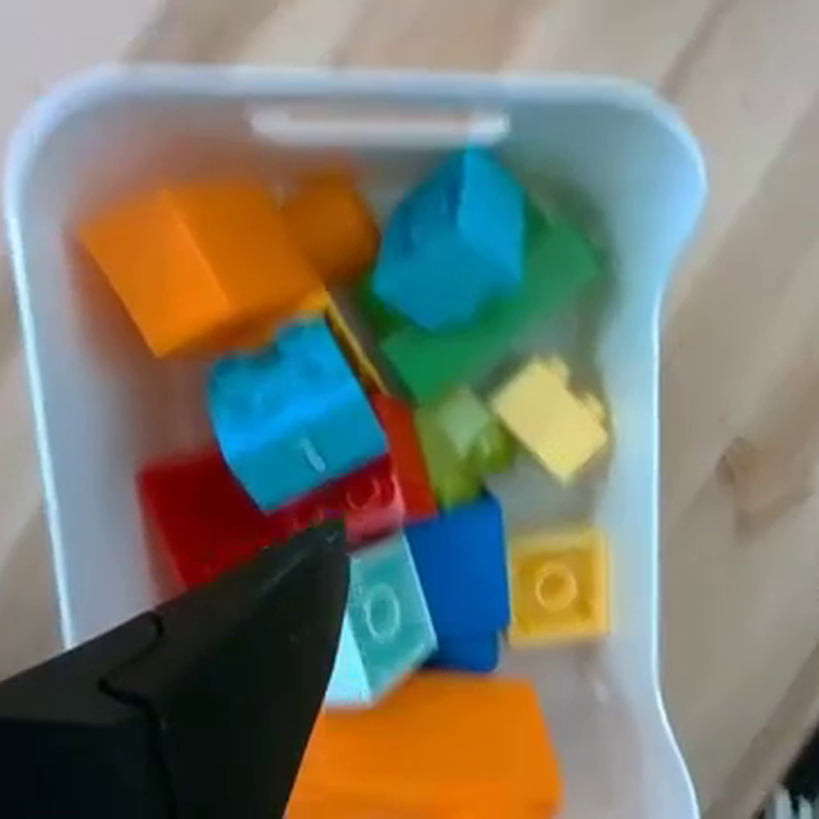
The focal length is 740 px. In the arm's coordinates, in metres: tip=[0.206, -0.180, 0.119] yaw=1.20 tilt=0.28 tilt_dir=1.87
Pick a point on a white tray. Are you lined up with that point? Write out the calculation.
White tray: at (39, 410)
Going straight down, the gripper lands at: (476, 429)
Offset right in the picture ≈ -0.090 m
Offset up in the picture ≈ 0.016 m
Picture right, in the arm's axes = (cos(yaw), sin(yaw)) = (cos(1.20), sin(1.20)) = (0.362, 0.932)
Picture up, in the arm's axes = (-sin(yaw), cos(yaw)) = (-0.932, 0.362)
Move = offset right · picture right + offset up · picture up = -0.090 · (0.362, 0.932) + 0.016 · (-0.932, 0.362) = (-0.047, -0.078) m
Target = tip + move = (0.206, -0.180) + (-0.047, -0.078) = (0.159, -0.258) m
Distance to move = √((-0.047)² + (-0.078)²) = 0.091 m
Lined up (within 0.02 m)? 0.091 ≥ 0.02, so no
